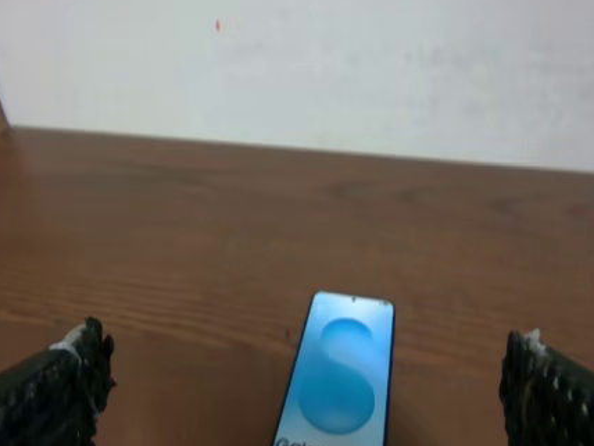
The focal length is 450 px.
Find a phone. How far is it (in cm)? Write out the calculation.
Pixel: (336, 406)
Edge pixels: (293, 370), (389, 377)
Apparent span = √((389 − 293)² + (377 − 370)²) = 96 px
Real span ≈ 7.3 cm
Depth = focal length × real span / apparent span = 450 × 7.3 / 96 = 34.2 cm
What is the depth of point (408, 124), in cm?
61.8
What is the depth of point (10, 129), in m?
0.693
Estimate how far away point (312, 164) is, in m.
0.626
